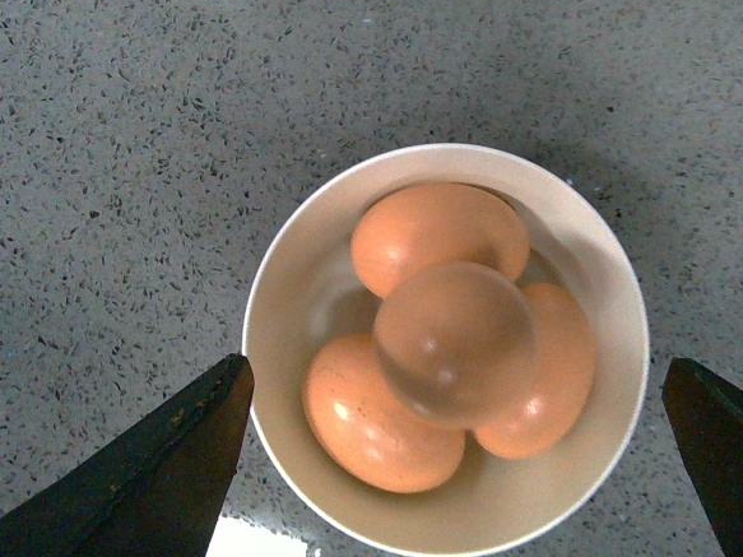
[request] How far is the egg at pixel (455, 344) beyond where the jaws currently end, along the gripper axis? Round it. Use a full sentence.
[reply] In the pointing direction, the distance still to close between the jaws and the egg at pixel (455, 344) is 2 centimeters.
